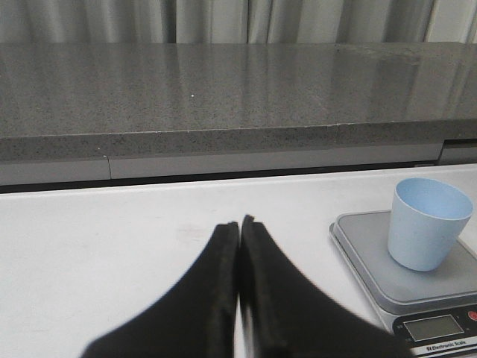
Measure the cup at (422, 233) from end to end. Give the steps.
Actual size ~ 10.0 cm
Edges: (411, 268), (440, 181)
Apparent size = sqrt((440 - 411)**2 + (268 - 181)**2) = 92 px
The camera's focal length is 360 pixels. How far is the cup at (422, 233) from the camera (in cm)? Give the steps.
Distance = focal length * actual size / apparent size = 360 * 10.0 / 92 = 39.1 cm
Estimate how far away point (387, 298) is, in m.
0.374
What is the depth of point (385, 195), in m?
0.597
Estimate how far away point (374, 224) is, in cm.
47.4
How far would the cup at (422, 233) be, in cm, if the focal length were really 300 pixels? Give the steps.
Distance = focal length * actual size / apparent size = 300 * 10.0 / 92 = 32.6 cm
